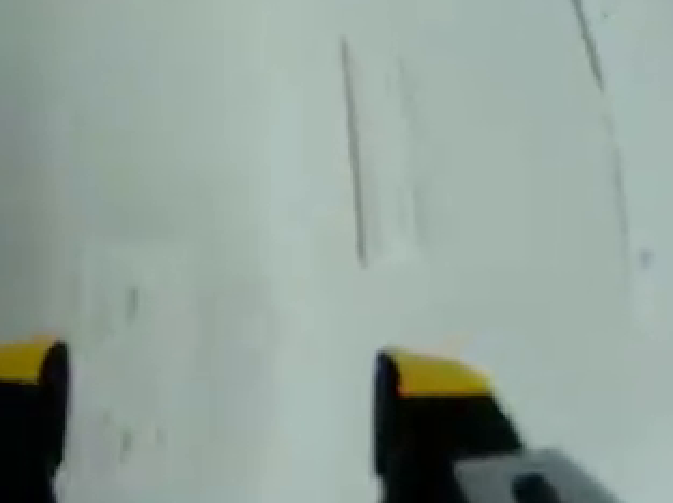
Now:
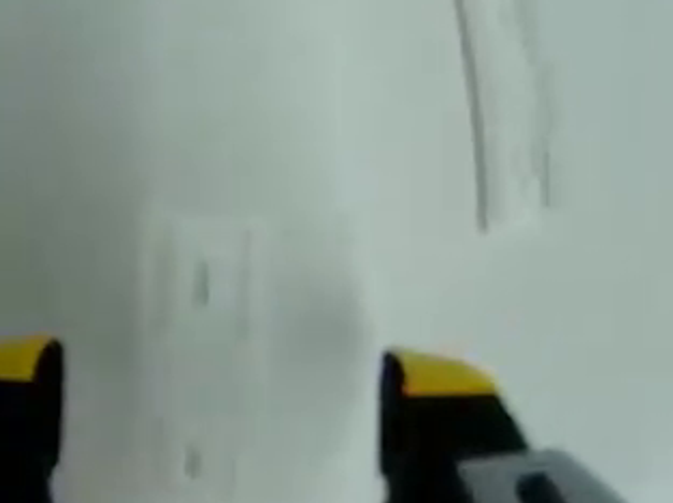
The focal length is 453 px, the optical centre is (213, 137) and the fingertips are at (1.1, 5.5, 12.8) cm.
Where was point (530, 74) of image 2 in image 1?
[408, 134]
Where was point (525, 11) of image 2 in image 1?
[407, 87]
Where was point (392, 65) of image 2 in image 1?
[286, 130]
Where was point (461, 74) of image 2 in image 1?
[344, 136]
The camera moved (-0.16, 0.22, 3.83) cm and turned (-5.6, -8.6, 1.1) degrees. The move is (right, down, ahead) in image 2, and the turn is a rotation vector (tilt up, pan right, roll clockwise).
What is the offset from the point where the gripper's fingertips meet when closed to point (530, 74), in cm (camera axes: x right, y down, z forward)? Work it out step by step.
Same point in image 1: (408, 134)
Lens distortion: too large to triangulate
Depth by eye ≈ 13.9 cm
Right of the camera ≈ 11.9 cm
Down from the camera ≈ -2.4 cm
Offset = (right, down, depth) - fingertips = (11.9, -2.4, 13.9) - (1.1, 5.5, 12.8) = (10.8, -7.9, 1.1) cm
Is that point where the fingertips would close? no
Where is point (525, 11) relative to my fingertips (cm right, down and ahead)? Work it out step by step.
Same point in image 1: (407, 87)
Lens distortion: too large to triangulate
Depth by eye ≈ 14.4 cm
Right of the camera ≈ 12.4 cm
Down from the camera ≈ -5.0 cm
Offset = (right, down, depth) - fingertips = (12.4, -5.0, 14.4) - (1.1, 5.5, 12.8) = (11.3, -10.5, 1.6) cm
Is that point where the fingertips would close? no
